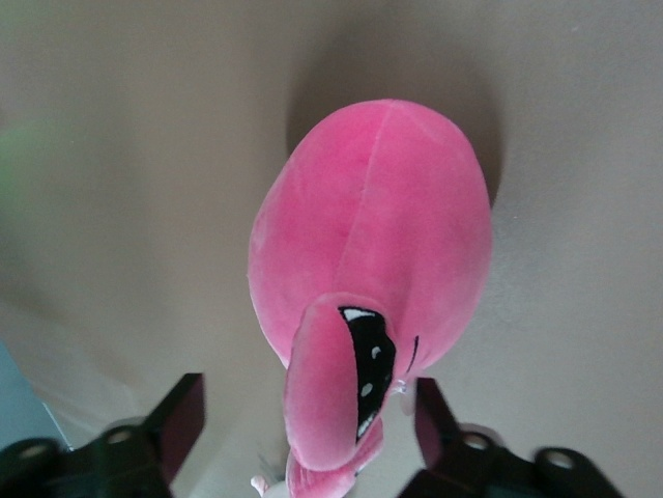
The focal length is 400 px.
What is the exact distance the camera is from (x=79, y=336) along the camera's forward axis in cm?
62.3

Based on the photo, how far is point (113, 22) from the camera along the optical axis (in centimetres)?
30.2

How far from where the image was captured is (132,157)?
0.368 m

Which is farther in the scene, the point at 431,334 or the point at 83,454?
the point at 431,334

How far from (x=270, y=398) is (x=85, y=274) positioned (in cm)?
28.6

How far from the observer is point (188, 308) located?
18.16 inches

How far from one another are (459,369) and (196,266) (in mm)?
275

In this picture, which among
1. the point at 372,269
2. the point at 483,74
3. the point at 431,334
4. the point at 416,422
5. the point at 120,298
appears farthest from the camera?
the point at 120,298

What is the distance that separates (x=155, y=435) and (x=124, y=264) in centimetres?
39.8

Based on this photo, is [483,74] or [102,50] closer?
[483,74]

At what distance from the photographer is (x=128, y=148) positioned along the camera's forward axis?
0.363m

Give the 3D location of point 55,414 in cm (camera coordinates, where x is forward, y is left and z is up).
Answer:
(91.4, 64.2, -37.0)

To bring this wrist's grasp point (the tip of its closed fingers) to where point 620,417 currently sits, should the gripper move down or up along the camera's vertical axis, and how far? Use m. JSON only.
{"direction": "down", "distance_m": 0.067}

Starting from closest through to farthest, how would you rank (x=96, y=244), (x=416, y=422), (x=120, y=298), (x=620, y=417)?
(x=416, y=422) < (x=620, y=417) < (x=96, y=244) < (x=120, y=298)

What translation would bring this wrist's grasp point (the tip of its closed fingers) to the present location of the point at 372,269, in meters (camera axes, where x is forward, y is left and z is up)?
(0.006, -0.026, 0.056)

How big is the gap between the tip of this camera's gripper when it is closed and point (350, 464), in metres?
0.049

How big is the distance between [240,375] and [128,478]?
0.428m

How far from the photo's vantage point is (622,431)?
1.049ft

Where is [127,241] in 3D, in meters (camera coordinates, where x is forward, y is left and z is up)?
(0.437, 0.226, 0.013)

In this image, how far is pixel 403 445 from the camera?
17.51 inches

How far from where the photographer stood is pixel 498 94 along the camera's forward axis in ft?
0.753

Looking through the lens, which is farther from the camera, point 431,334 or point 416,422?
point 431,334

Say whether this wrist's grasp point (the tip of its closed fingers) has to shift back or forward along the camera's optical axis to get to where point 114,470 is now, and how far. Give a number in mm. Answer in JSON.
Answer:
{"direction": "back", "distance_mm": 71}

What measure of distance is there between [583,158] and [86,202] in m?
0.458

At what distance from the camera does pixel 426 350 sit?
0.643ft

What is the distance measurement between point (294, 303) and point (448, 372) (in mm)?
225

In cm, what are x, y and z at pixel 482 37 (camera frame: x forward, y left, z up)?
(21.8, -8.1, 11.8)
